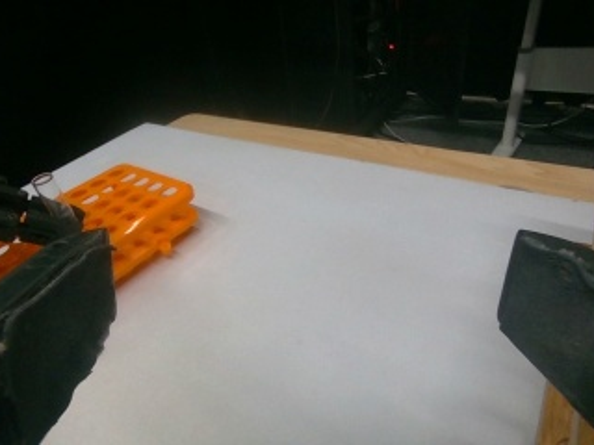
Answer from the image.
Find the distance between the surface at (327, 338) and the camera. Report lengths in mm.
275 mm
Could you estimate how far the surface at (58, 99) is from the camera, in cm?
104.1 cm
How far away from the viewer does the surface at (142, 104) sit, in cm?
132.6 cm
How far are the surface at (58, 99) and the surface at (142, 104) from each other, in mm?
316 mm
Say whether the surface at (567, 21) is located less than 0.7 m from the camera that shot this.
No
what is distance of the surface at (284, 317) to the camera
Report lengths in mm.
293 mm
